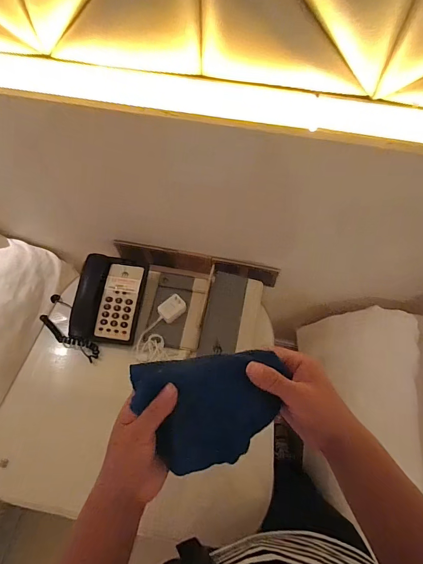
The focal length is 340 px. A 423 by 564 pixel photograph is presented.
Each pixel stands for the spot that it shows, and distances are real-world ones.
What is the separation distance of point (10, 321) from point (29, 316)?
0.05 metres

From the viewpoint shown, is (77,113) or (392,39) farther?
(77,113)

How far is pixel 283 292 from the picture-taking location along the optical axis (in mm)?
1079

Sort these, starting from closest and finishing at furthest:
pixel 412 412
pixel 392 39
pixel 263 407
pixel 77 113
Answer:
pixel 263 407 → pixel 392 39 → pixel 412 412 → pixel 77 113

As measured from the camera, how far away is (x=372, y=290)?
35.50 inches

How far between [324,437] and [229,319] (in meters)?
0.48

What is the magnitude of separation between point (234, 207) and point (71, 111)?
50.7cm

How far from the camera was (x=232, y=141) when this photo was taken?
0.96 metres

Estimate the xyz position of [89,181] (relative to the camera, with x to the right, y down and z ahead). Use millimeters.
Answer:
(-334, -274, 934)

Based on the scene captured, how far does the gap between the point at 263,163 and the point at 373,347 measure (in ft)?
1.89

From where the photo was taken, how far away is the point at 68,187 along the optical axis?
0.91 metres

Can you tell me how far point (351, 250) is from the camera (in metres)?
0.94

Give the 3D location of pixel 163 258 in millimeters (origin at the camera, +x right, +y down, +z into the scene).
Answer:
(-119, -58, 846)

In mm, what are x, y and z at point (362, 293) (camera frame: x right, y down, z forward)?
(411, 31, 926)

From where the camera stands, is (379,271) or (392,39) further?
(379,271)

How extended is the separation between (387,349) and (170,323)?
50.0 cm

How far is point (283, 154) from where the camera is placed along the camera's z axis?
959 millimetres

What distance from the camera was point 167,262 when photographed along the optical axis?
2.782 ft

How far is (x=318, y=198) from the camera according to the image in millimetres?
964

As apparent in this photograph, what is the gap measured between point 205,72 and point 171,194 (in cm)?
49.1

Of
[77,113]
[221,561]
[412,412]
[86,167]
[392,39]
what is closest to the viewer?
[221,561]

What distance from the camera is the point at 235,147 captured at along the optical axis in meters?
0.97

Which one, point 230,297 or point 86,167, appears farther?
point 86,167
